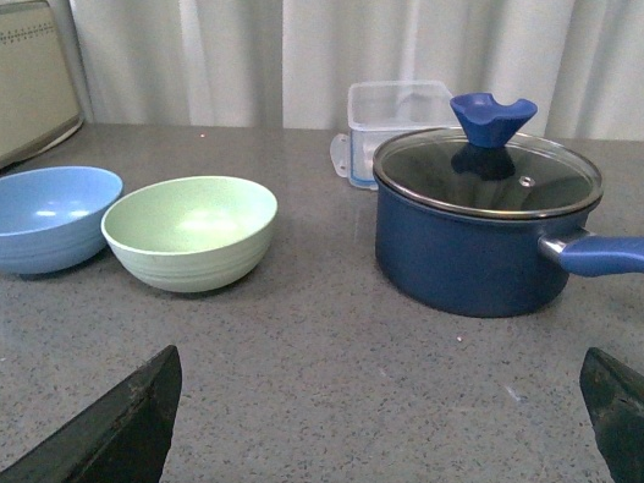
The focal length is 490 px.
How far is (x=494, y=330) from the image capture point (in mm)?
342

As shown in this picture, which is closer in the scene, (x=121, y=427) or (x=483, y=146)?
(x=121, y=427)

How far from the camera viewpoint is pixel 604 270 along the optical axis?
0.280m

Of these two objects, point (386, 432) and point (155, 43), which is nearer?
point (386, 432)

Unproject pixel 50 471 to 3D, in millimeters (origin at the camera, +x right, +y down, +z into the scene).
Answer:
(-37, 31, 65)

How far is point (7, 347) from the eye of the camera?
33.4 centimetres

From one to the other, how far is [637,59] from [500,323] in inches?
21.08

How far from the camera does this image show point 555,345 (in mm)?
327

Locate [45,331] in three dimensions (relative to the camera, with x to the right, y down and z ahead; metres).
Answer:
(-0.197, 0.065, 0.348)

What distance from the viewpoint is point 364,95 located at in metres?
0.726

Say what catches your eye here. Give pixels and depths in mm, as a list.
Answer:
- long handle (643, 262): 257 mm
- green bowl (191, 231): 438 mm
- dark blue lidded pot (486, 223): 305 mm

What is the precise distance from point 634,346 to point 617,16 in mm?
533

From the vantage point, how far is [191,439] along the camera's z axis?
0.874ft

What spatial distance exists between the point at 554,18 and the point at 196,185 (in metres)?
0.521

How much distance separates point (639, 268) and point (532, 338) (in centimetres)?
9.4

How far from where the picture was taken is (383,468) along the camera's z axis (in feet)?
0.813

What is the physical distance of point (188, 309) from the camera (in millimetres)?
367

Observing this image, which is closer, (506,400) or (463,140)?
(506,400)
